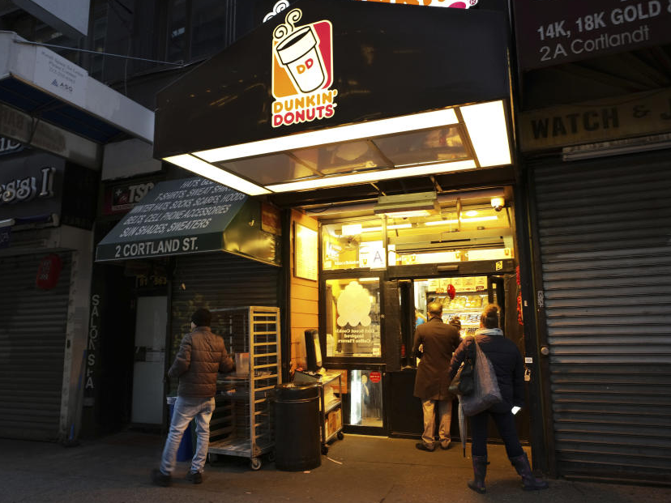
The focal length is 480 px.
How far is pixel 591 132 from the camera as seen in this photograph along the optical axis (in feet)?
16.9

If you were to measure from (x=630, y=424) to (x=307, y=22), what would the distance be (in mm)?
5102

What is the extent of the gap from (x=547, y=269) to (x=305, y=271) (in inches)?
140

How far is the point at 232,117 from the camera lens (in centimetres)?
466

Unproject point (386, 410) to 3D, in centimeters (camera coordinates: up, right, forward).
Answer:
(-234, 75, 698)

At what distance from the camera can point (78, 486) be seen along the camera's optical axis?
5404 mm

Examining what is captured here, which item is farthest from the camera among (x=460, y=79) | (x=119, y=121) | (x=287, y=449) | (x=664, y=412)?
(x=119, y=121)

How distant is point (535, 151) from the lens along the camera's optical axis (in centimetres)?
537

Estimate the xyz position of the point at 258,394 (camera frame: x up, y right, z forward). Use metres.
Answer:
(-1.84, -0.99, 6.14)

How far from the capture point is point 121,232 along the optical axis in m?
6.85

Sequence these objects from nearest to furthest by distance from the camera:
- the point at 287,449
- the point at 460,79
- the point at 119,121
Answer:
the point at 460,79, the point at 287,449, the point at 119,121

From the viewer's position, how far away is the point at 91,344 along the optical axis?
26.7 ft

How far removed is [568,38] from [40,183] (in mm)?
8290

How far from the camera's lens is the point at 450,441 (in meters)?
6.48

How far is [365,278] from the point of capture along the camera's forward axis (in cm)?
751

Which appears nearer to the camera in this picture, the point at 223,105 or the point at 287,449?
the point at 223,105

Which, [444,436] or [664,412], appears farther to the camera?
[444,436]

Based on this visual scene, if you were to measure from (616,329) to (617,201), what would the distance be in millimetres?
1387

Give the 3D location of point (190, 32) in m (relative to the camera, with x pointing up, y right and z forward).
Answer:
(4.12, -2.72, 9.06)

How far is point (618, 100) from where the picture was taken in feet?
16.6

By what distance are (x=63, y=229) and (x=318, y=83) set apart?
587 centimetres

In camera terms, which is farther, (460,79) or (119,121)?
(119,121)

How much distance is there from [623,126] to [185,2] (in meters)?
8.23
